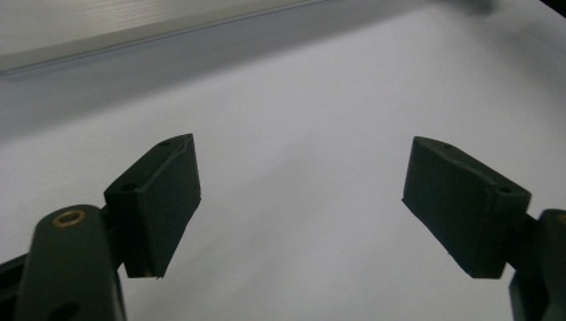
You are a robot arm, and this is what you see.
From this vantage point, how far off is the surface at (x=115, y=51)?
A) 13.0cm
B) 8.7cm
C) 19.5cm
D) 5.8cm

C

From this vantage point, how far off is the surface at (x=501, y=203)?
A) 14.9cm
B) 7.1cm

B

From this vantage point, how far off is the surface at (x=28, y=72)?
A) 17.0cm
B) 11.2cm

A

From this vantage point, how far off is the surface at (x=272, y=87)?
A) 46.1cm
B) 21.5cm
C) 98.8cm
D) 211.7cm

B

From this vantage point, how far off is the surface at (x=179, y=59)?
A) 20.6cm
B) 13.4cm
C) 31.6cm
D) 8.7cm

A

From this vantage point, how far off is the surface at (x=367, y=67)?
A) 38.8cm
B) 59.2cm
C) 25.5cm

C

